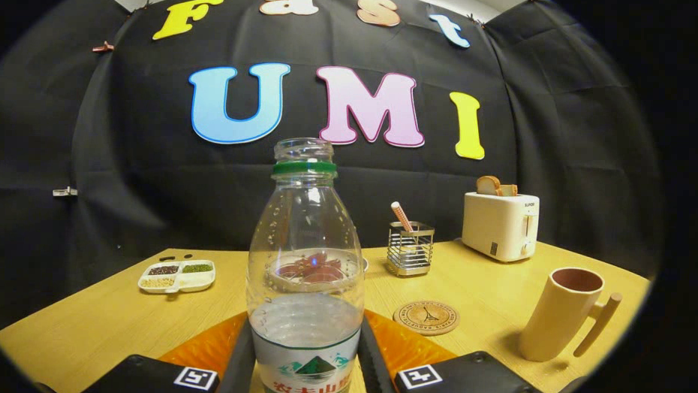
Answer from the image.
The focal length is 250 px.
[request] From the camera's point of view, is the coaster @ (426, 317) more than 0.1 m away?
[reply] Yes.
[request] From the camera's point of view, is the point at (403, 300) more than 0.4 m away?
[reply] No.
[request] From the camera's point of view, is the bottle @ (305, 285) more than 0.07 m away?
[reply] Yes.
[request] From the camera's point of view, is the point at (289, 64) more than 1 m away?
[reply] No.
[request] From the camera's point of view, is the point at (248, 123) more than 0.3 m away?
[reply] Yes.
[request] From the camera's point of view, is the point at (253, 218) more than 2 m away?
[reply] No.
